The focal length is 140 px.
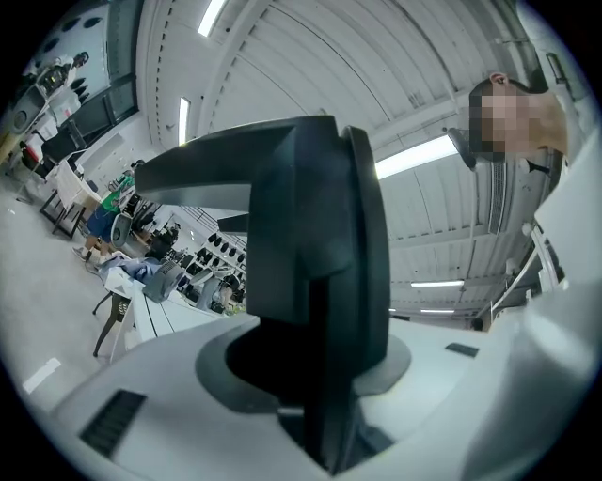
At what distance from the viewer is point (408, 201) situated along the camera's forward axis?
5.482ft

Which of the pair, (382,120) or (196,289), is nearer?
(382,120)

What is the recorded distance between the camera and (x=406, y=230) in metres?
2.079

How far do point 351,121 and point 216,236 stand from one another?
3.096 meters

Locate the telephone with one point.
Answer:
(316, 253)

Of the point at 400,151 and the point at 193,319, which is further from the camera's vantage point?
the point at 400,151

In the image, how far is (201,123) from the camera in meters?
1.539

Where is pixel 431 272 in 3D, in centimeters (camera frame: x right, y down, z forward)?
(303.6, 76.0, 263.0)

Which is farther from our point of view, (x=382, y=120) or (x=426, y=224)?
(x=426, y=224)

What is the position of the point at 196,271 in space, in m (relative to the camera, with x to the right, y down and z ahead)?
(-2.094, 0.624, 2.425)

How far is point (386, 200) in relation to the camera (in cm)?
183.4

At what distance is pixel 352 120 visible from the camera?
1.171 m

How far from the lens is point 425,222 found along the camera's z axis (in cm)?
178.1

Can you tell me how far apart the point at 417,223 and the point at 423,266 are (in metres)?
1.456

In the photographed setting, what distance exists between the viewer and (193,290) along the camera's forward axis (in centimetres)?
237.6

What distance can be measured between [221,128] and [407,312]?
8091 millimetres

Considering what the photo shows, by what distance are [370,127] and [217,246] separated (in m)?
3.280

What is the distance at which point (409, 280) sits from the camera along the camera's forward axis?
127.81 inches
